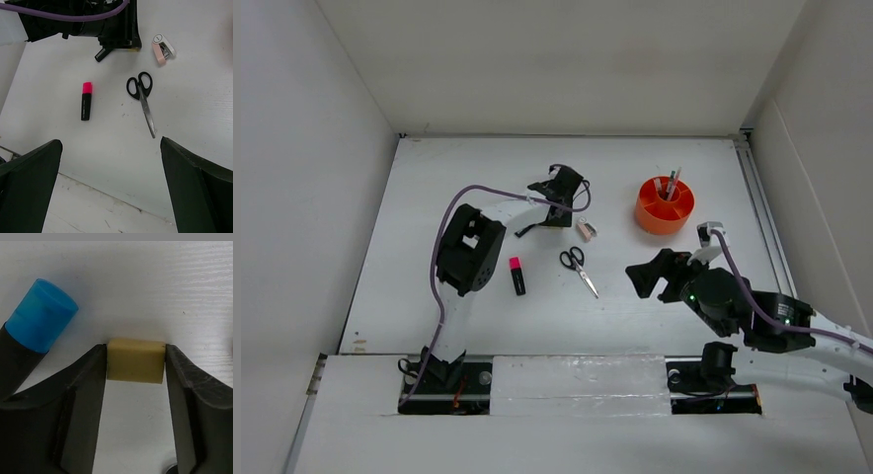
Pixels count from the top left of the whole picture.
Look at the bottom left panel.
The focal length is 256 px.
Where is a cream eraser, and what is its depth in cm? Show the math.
Location: (135, 361)
Edge pixels: (133, 382), (137, 339)
Size in the image = sqrt((137 - 133)**2 + (382 - 339)**2) = 43 px
Physical size ~ 2.4 cm
Distance = focal length * physical size / size in the image = 256 * 2.4 / 43 = 14.3 cm
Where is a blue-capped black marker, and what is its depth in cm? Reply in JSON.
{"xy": [39, 316], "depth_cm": 12.8}
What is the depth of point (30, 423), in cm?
5.1
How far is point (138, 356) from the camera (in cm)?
13.9
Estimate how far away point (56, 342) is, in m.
0.150
